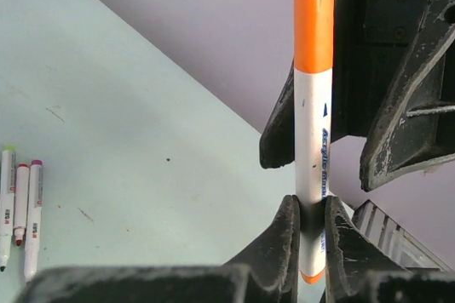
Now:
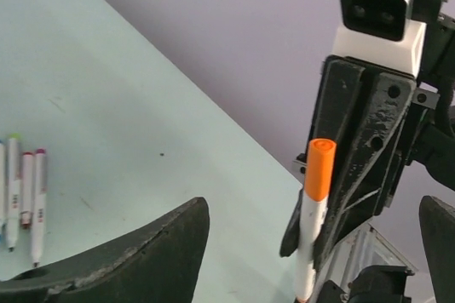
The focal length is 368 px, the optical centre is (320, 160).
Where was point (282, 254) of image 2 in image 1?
moved
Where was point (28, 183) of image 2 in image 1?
[22, 196]
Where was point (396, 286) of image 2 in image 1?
moved
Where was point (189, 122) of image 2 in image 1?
[197, 125]
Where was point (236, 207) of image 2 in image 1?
[249, 211]
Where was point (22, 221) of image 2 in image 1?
[15, 238]
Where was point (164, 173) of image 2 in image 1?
[171, 179]
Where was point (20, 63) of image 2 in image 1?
[16, 73]
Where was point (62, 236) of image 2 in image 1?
[59, 251]
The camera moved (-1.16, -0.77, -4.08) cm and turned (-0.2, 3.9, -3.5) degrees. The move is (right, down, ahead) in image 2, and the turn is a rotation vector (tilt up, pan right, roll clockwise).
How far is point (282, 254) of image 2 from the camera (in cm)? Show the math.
Match in image 1: it moved, so can't triangulate
Depth by eye ≈ 20.3 cm
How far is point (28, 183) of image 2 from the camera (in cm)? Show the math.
Match in image 1: (22, 196)
Lens distortion: small
With the camera's turn undone = (22, 196) rotated by (0.2, -3.9, 3.5) degrees = (-24, 177)
Parallax in x = -24 − 28 = -52 px
Pixels from centre = -24 − 320 = -344 px
Depth = (focal length × move right − pixels from centre × move ahead) / parallax = (368 × (-1.16) − (-344) × (-4.08)) / (-52) = (-426.88 − 1403.52) / (-52) = -1830.4 / (-52) = 35.2 cm
